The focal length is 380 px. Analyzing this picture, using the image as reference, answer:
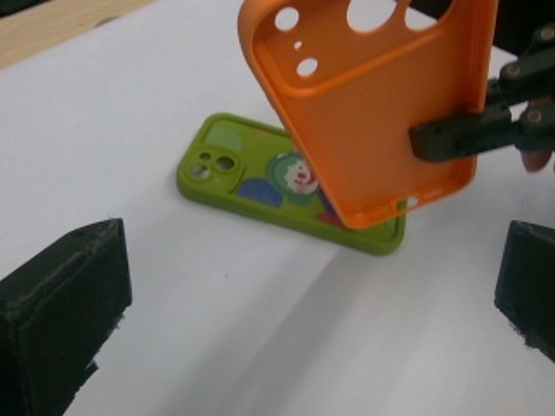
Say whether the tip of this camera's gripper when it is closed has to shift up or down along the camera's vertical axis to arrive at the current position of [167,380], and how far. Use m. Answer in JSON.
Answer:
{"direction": "down", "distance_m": 0.076}

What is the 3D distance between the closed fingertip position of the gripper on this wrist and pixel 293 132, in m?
0.052

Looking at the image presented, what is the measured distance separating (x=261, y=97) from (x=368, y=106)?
175 millimetres

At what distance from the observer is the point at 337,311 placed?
0.697 feet

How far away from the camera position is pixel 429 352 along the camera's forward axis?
0.207 m

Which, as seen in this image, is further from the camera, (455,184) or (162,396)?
(455,184)

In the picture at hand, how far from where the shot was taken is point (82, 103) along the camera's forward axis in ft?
0.905

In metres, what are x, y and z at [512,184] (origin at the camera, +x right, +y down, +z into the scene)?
(0.186, -0.019, 0.295)

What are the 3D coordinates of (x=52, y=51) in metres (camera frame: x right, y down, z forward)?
(-0.183, -0.128, 0.304)

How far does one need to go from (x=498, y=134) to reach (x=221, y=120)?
18.0 cm

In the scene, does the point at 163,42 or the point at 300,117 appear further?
the point at 163,42

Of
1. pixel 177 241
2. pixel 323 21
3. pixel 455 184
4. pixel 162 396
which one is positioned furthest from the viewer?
pixel 177 241

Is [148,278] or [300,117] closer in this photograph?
[300,117]

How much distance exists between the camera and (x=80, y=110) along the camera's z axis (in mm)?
271

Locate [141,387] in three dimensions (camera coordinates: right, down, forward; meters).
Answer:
(-0.064, 0.085, 0.176)

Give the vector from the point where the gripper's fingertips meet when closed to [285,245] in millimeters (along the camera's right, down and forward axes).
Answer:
(-6, 16, 119)

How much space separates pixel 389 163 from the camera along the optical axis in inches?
7.22

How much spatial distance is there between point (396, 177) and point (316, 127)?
0.063 metres

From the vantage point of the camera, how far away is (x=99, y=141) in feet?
0.845

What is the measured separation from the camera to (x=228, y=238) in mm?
229

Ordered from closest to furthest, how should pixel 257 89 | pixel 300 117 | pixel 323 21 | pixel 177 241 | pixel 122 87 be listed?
pixel 323 21 → pixel 300 117 → pixel 177 241 → pixel 122 87 → pixel 257 89

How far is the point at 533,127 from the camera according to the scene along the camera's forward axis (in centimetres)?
14.9

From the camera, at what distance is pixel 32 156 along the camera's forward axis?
242 mm

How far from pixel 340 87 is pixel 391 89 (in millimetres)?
21

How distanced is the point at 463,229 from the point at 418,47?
0.553 ft

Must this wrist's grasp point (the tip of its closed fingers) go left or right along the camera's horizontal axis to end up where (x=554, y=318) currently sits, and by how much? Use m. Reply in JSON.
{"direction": "right", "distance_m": 0.045}
